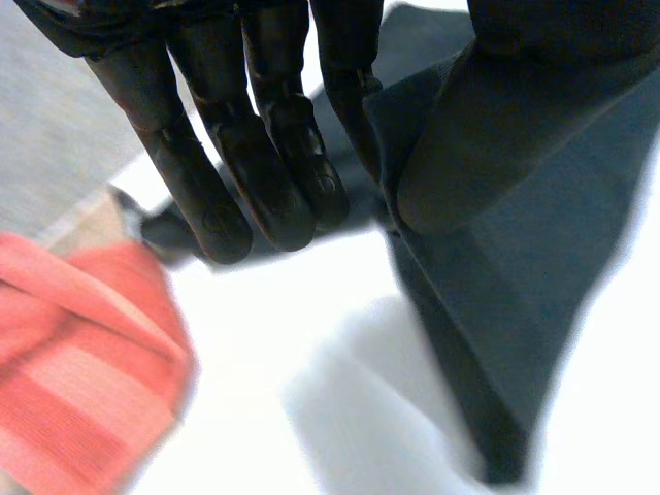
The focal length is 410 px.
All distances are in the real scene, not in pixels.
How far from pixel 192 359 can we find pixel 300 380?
9.1 centimetres

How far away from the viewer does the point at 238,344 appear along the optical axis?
0.282 metres

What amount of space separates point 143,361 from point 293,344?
106 millimetres

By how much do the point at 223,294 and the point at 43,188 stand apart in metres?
0.467

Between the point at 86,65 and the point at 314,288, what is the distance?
0.545 m

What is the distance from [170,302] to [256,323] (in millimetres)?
85

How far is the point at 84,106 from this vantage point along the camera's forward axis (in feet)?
1.974

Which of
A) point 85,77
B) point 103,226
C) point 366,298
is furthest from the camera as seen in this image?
point 85,77

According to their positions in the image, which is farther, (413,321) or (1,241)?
(1,241)

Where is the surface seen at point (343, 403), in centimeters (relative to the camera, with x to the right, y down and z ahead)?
(0.7, 8.4, 22.2)

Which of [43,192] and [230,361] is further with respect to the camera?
[43,192]

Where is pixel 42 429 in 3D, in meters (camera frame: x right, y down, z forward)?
(-0.177, 0.110, 0.246)

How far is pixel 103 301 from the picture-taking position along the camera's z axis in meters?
0.292

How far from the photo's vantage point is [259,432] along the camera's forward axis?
0.759 feet

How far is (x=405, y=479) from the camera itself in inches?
7.39

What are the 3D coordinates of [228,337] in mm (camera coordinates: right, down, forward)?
(-74, 63, 292)

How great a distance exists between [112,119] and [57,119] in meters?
0.074

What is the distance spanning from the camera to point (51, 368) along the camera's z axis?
274 millimetres

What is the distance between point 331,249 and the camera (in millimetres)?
304

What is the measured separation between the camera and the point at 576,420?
0.174m

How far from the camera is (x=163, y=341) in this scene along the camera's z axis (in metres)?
0.272

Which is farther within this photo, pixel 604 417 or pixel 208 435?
pixel 208 435

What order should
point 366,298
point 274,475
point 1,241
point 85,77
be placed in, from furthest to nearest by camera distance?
point 85,77, point 1,241, point 366,298, point 274,475
